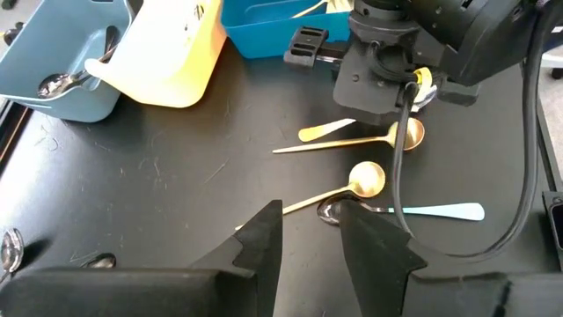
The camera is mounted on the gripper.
Toward the light blue handle at (468, 211): must the silver spoon at (12, 241) shift left or right in the frame?
right
Compared with the bright blue plastic tray at (260, 25), is the light blue handle at (468, 211) on the right or the left in the picture?
right
If the gold-handled spoon at (415, 132) stays put, which way does the silver spoon at (12, 241) go to reach it, right or left?
right
Which way, up or down in the image, would the gold-handled spoon at (415, 132) have to slide to end up at the light blue handle at (468, 211)?
down
fingertips short of the bright blue plastic tray at (260, 25) after moving the gripper 19 in forward?
no
Tell me if the bright blue plastic tray at (260, 25) is up or down from the gold-handled spoon at (415, 132) in this photo.
up
